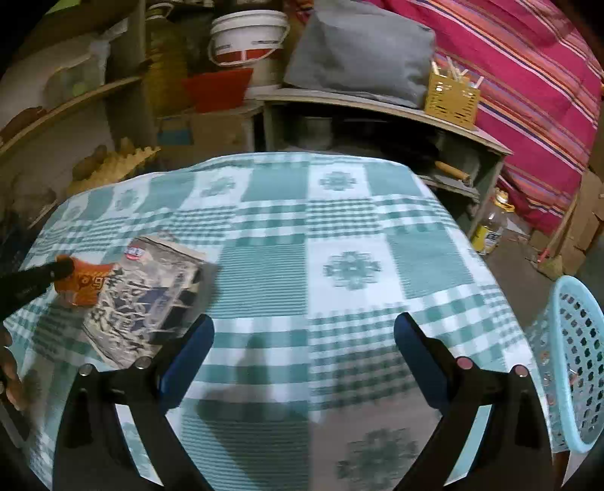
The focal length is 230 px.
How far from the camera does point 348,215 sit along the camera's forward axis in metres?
0.25

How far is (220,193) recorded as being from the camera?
0.921 feet

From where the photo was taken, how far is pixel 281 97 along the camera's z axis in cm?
54.5

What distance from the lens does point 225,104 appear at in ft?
1.91

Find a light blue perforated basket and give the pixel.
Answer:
[577, 358]

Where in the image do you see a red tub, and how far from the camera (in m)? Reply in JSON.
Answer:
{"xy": [219, 88], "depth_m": 0.533}

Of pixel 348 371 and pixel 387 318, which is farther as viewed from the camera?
pixel 387 318

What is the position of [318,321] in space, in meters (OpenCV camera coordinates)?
(0.011, 0.053, 0.160)

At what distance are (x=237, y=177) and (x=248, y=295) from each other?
18.8 centimetres

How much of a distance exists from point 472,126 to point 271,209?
0.63 meters

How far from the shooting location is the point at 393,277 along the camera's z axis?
0.19 m

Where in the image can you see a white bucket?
(247, 36)

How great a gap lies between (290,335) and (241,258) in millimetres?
85

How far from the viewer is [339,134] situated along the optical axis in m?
0.74

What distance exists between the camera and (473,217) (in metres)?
0.63

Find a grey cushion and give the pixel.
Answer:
(362,49)

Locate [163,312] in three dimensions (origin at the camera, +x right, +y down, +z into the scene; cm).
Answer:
(-9.7, 4.5, 13.7)

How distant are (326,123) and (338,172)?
469mm

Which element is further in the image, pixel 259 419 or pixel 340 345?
pixel 340 345

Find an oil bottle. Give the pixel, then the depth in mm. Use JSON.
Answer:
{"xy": [490, 226], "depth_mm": 770}

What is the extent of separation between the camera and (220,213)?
25.2 centimetres

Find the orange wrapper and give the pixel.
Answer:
(87, 283)

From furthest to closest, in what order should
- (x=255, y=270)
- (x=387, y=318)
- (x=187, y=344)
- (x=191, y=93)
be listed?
1. (x=191, y=93)
2. (x=255, y=270)
3. (x=387, y=318)
4. (x=187, y=344)
